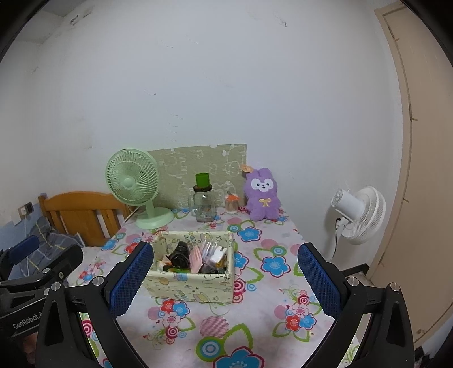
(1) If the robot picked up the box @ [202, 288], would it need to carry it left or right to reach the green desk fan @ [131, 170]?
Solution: left
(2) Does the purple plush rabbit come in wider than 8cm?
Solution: yep
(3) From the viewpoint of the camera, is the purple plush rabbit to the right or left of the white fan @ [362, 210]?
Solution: left
